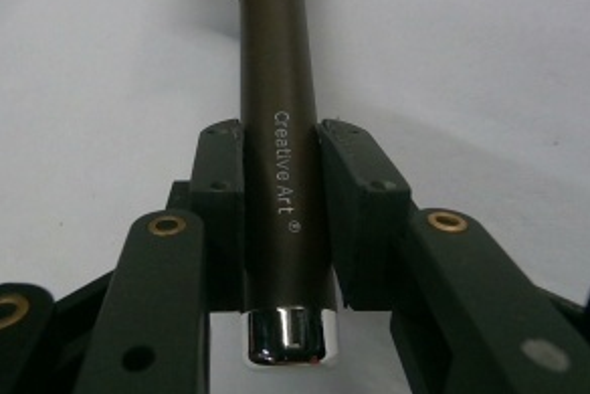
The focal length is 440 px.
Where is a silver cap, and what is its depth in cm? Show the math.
Location: (289, 334)
Opposite edges: (243, 337), (336, 337)
Size in pixels = 336 − 243 = 93 px
Real size ≈ 1.7 cm
Depth = focal length × real size / size in pixels = 440 × 1.7 / 93 = 8.0 cm
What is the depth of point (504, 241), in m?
0.105
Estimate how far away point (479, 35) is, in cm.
12.4
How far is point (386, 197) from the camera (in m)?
0.072
